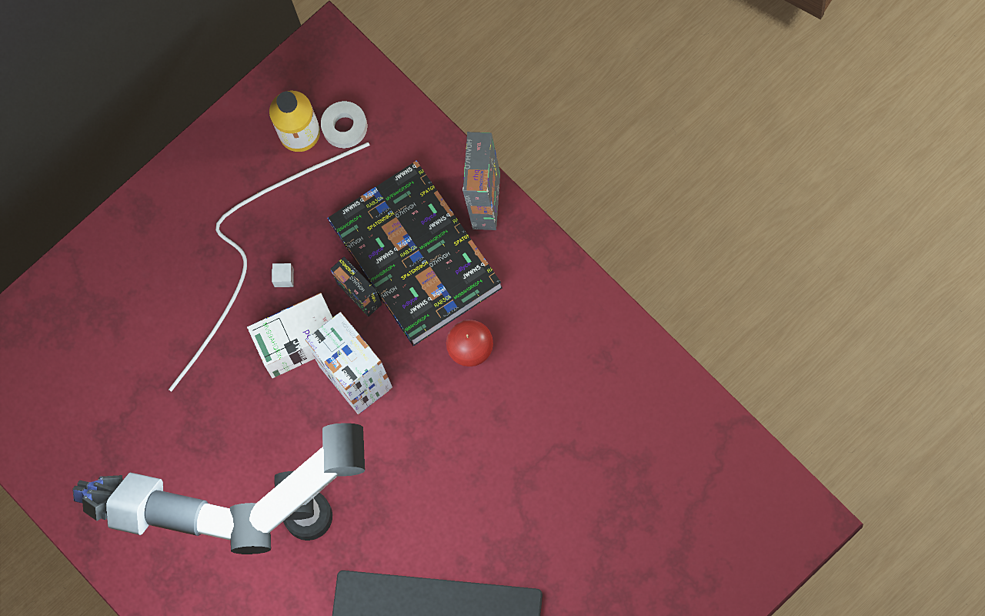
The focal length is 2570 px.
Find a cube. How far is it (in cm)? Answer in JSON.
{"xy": [282, 275], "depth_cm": 390.8}
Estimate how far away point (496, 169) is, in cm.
389.5
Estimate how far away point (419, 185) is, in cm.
393.2
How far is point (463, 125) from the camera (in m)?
4.824
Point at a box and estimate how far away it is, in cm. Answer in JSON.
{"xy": [289, 334], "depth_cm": 383.2}
